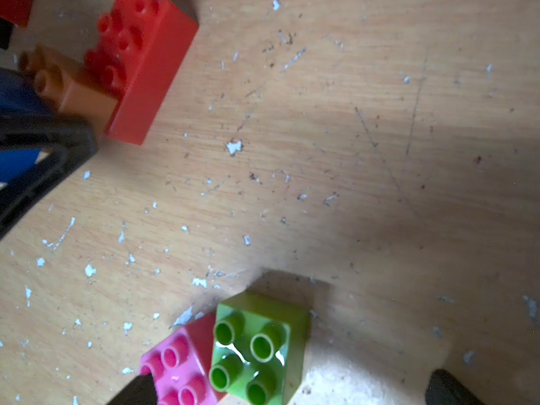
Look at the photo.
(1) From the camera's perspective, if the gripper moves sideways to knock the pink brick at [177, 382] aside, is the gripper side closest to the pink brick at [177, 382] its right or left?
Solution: left
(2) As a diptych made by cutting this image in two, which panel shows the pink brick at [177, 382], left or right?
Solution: left
